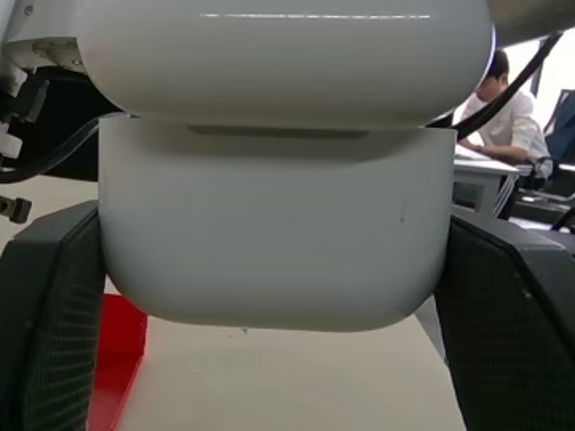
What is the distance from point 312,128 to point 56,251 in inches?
1.39

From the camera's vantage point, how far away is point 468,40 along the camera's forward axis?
0.245 ft

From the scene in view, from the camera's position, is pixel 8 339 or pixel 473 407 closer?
pixel 8 339

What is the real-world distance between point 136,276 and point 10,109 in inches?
11.01

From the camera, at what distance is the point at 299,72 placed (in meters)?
0.07

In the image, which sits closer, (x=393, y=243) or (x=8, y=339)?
(x=8, y=339)

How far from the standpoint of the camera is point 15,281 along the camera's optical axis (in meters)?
0.07

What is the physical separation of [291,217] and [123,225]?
0.02 meters

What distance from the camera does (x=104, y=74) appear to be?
0.07 m

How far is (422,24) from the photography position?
7.3 centimetres

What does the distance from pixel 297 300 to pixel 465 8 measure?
4.3 cm

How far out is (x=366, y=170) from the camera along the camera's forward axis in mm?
86

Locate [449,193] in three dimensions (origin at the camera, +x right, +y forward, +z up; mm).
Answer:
(22, 90, 3)

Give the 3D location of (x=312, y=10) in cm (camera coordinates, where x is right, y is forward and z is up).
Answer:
(0.3, 7.2, 2.4)

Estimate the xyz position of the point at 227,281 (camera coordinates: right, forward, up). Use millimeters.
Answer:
(-8, 88, -9)

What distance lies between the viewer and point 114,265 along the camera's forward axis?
0.09 m

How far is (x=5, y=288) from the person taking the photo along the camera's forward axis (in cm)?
6.7

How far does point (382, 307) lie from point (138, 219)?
0.116 feet

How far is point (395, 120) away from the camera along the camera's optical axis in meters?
0.08

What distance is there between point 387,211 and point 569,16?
0.27m
